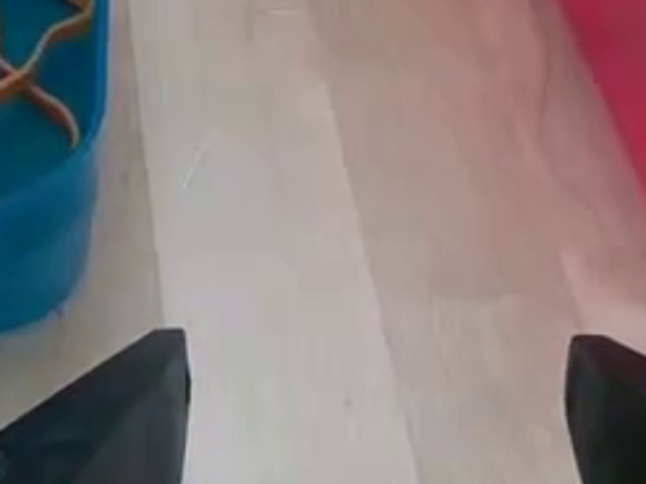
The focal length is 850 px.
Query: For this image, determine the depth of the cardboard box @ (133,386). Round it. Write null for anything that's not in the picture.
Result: null
Query: distance from point (479,357) to the table @ (354,273)? Round it. Write null for anything that's not in the picture.
Result: 3 centimetres
